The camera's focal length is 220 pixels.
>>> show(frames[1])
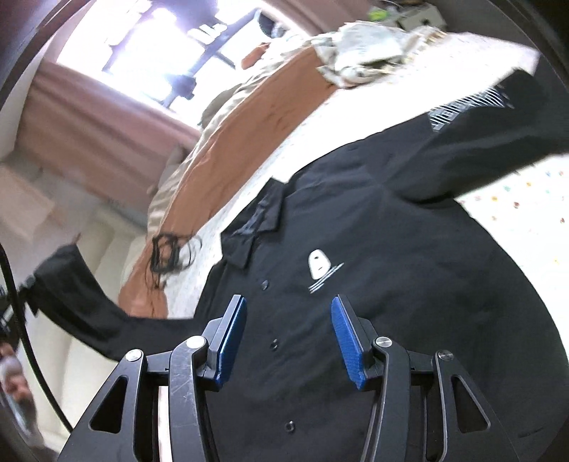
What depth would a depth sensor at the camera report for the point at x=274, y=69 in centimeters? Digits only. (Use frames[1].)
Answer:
55
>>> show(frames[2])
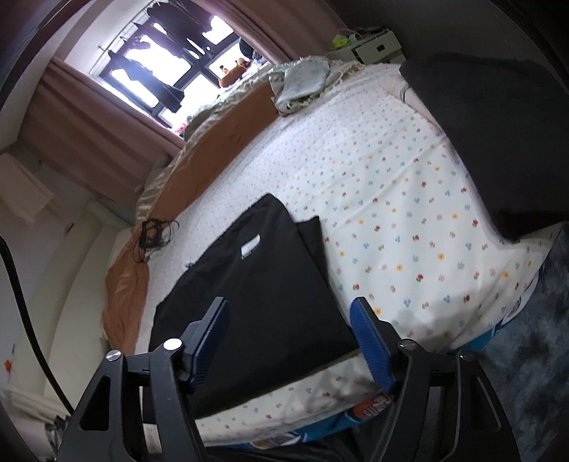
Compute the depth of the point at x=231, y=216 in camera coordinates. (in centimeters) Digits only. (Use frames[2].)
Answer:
53
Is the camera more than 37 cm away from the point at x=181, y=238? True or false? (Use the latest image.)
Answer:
true
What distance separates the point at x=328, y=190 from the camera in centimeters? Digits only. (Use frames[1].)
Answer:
30
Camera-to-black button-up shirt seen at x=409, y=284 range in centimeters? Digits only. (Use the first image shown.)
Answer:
16
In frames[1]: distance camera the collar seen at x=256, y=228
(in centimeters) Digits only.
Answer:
41
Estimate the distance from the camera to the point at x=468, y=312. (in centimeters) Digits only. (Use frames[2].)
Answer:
13
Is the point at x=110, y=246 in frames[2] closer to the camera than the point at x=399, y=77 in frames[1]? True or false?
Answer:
false
